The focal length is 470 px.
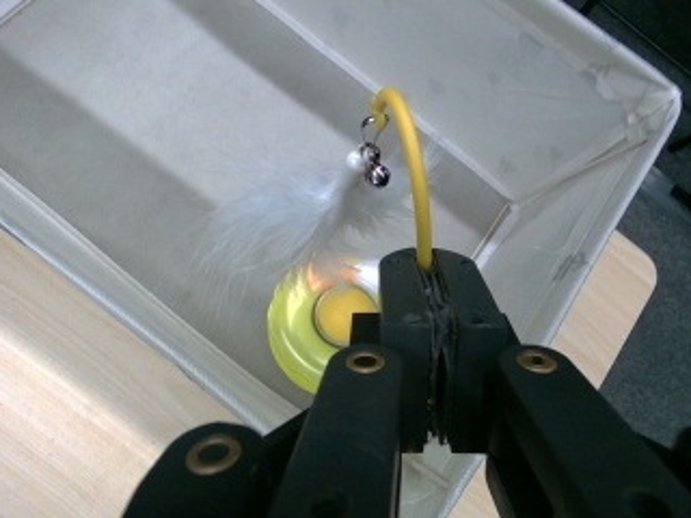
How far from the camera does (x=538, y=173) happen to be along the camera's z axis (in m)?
0.375

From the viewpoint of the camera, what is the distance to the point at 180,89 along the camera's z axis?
0.423m

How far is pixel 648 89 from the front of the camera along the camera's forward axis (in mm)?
256

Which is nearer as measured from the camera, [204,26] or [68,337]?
[68,337]

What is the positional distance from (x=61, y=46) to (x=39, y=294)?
214 millimetres

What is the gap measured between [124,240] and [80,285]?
0.687 feet

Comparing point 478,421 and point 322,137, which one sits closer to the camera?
point 478,421

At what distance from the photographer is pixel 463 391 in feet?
0.262

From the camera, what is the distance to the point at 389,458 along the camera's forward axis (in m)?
0.054

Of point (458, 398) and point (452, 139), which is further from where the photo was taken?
point (452, 139)

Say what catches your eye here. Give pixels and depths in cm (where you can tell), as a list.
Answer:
- white fluffy feather [281, 223]: 40.8 cm
- small silver bell [376, 175]

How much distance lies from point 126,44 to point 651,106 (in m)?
0.417

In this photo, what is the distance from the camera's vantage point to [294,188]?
41.5cm

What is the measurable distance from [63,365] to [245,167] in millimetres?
210

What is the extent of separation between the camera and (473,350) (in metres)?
0.078

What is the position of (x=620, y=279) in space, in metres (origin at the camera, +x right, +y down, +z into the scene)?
(0.263, 0.020, 0.428)

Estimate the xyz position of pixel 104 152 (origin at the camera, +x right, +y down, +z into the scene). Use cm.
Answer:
(-19.9, -8.9, 40.5)

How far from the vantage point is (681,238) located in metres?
1.142
